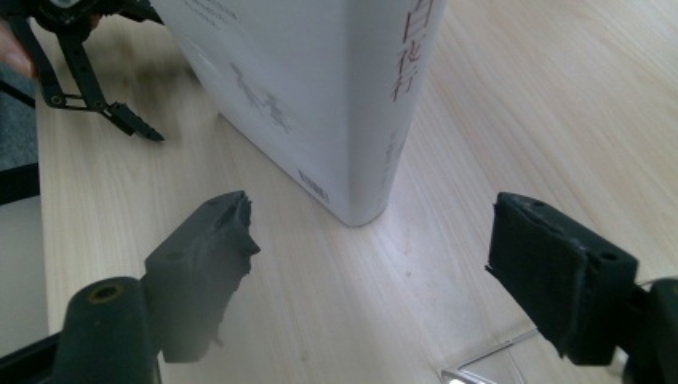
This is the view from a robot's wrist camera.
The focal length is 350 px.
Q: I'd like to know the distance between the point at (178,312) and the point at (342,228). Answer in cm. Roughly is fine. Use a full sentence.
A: The actual distance between the point at (178,312) and the point at (342,228) is close to 19cm.
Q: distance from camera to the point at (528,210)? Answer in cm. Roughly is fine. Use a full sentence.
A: Looking through the camera, the point at (528,210) is about 8cm away.
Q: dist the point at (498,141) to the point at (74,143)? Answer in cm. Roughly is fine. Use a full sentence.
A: A straight line from the point at (498,141) to the point at (74,143) would be 34cm long.
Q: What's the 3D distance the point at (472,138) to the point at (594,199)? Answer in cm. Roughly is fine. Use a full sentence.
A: The point at (472,138) and the point at (594,199) sit about 10cm from each other.
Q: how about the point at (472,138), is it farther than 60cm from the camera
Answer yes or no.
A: no
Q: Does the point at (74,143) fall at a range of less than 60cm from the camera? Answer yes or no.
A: yes
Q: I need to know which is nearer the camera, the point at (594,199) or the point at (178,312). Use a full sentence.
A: Depth-wise, of the point at (594,199) and the point at (178,312), the nearer is the point at (178,312).
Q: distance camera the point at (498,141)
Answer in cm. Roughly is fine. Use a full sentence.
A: The point at (498,141) has a depth from the camera of 27cm.
